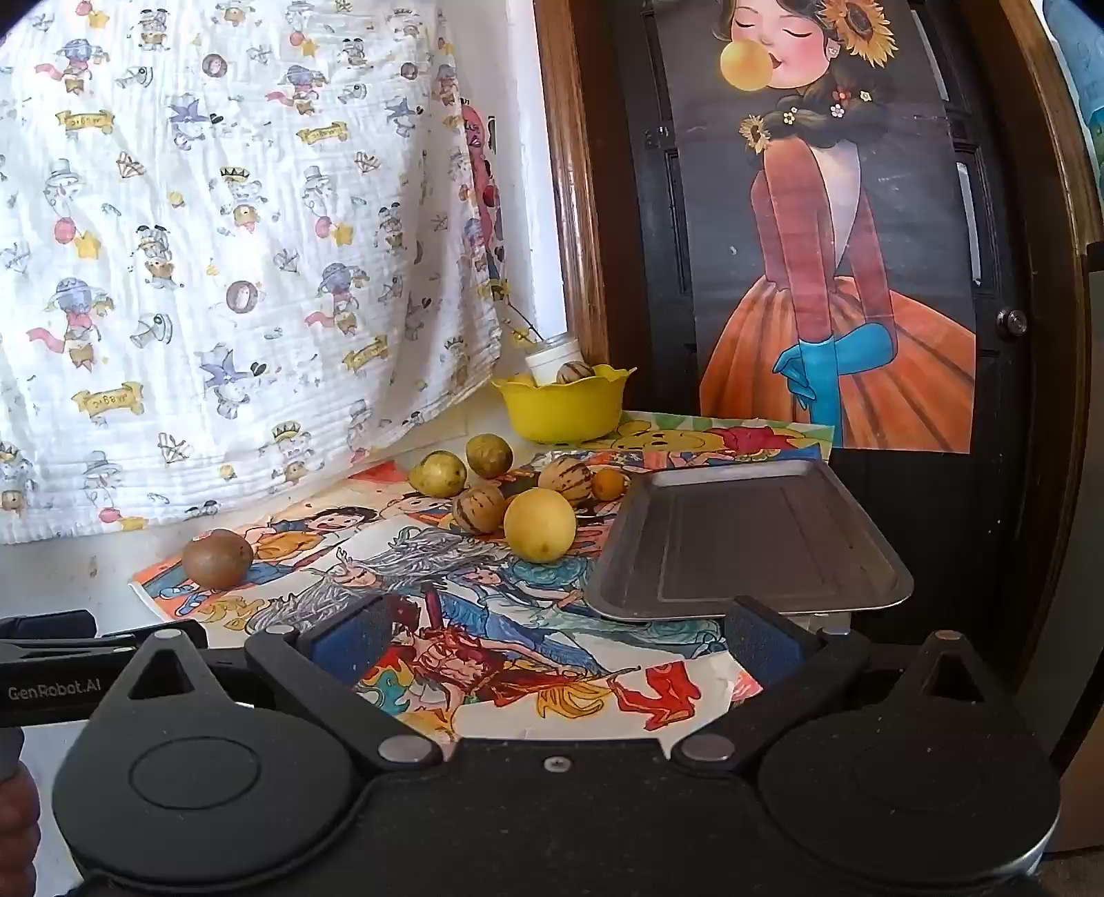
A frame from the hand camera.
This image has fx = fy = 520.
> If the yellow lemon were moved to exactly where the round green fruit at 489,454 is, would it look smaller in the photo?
yes
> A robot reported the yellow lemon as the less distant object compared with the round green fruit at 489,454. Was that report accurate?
yes
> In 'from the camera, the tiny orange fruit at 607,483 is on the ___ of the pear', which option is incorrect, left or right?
left
